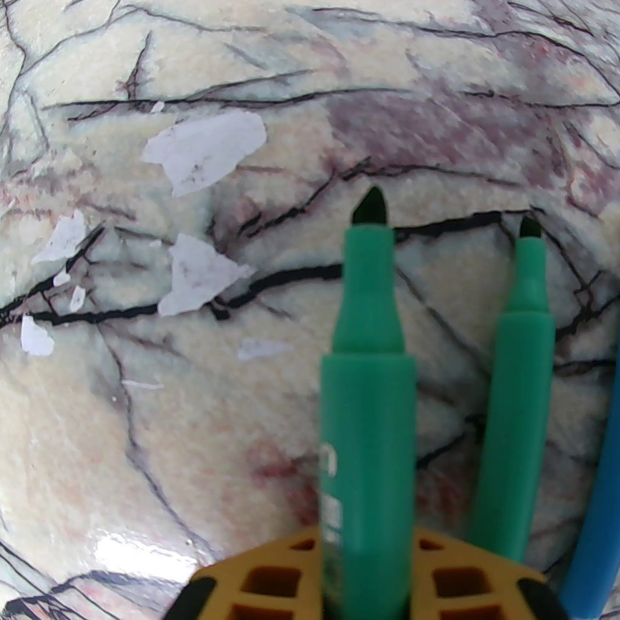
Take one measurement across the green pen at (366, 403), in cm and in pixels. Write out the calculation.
Real size ≈ 1.4 cm
Endpoints: (320, 403), (416, 404)
Size in pixels = √((416 - 320)² + (404 - 403)²) = 96 px
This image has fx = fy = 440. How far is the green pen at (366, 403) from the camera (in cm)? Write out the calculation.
Distance = focal length · real size / size in pixels = 440 · 1.4 / 96 = 6.4 cm
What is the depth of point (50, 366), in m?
0.095
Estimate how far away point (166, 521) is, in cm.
9.1
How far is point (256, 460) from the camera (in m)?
0.096
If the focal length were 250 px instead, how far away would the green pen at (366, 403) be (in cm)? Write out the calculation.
Distance = focal length · real size / size in pixels = 250 · 1.4 / 96 = 3.6 cm
